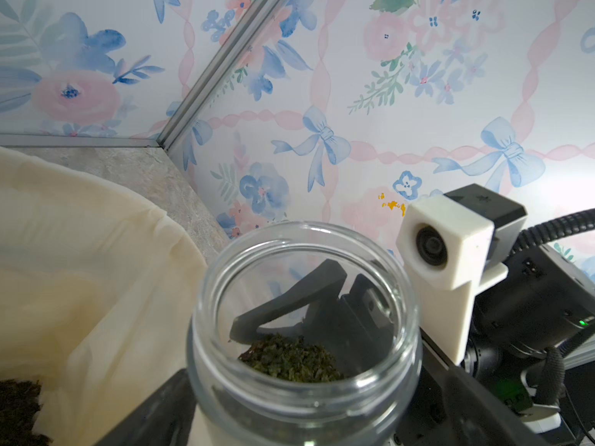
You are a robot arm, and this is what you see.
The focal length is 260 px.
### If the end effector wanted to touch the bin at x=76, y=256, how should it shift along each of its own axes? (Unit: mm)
left by 199; down by 23; forward by 116

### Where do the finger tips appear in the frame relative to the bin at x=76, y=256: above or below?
below

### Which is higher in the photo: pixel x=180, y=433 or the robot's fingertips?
the robot's fingertips

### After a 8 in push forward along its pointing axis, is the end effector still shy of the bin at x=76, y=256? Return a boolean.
false

